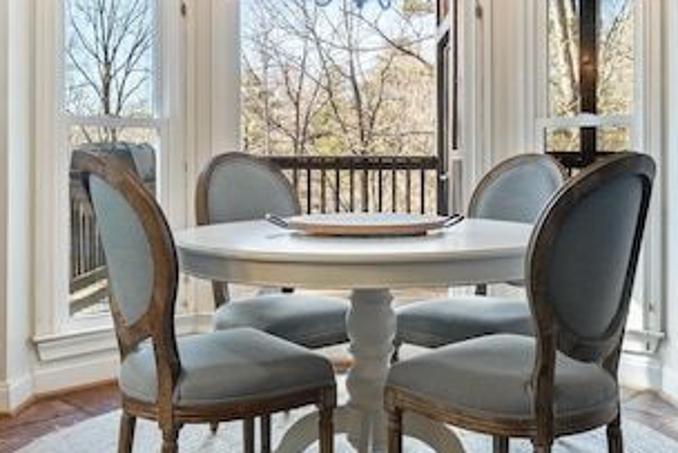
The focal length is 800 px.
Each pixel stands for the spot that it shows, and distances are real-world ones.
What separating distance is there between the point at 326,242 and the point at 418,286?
31 centimetres

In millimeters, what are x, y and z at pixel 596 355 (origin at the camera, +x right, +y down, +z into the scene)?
(593, 296, 1826)

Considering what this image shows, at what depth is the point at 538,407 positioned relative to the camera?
1725 millimetres

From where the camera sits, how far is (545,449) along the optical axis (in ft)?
5.63

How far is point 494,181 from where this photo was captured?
9.78 feet

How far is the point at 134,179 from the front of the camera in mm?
1844

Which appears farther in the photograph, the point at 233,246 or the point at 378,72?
the point at 378,72

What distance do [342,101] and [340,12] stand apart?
0.54m

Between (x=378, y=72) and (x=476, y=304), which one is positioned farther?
(x=378, y=72)

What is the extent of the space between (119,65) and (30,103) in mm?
479

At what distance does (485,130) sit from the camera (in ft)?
12.0

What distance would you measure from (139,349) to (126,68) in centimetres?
183

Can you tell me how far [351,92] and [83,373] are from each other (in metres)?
2.14

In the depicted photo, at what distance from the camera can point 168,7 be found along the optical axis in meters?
3.63

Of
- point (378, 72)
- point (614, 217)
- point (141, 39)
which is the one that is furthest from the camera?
point (378, 72)

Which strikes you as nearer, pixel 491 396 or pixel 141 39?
pixel 491 396

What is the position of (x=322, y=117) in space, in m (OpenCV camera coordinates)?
(-0.09, -0.64, 4.65)

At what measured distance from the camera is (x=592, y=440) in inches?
107

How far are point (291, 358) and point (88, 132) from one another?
6.23ft

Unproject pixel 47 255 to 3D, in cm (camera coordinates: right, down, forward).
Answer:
(-118, 11, 333)

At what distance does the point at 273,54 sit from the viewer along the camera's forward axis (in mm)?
4112

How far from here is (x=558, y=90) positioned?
11.7 ft

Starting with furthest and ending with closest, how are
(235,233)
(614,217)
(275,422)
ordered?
1. (275,422)
2. (235,233)
3. (614,217)
